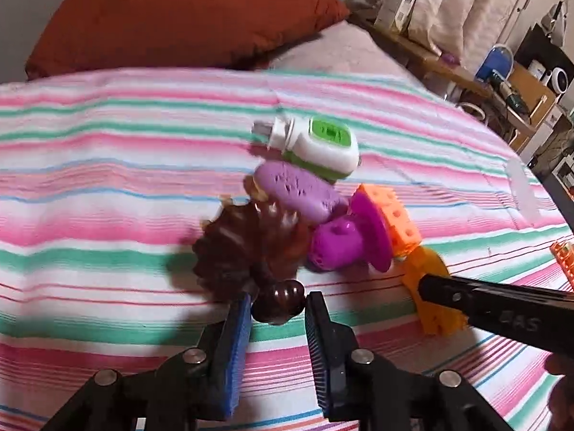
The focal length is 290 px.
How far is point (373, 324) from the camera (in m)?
0.18
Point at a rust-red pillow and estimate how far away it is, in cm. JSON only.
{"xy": [133, 10], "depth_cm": 31.5}
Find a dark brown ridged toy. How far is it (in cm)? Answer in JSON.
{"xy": [253, 250], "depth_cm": 13.8}
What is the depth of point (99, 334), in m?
0.13
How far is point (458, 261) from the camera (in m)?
0.24
